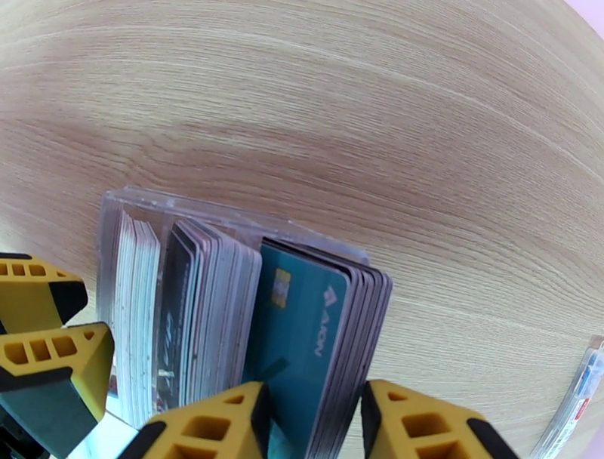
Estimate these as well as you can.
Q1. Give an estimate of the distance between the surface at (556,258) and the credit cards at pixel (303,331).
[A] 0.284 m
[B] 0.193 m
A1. B

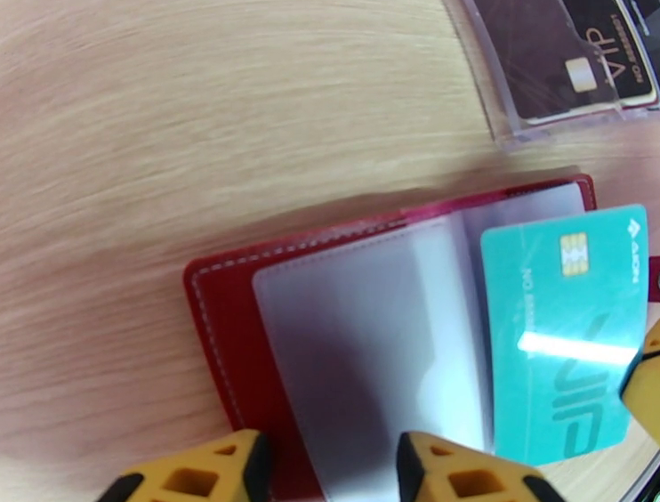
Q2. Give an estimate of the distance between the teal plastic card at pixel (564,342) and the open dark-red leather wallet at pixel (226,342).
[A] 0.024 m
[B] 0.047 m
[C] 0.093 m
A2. C

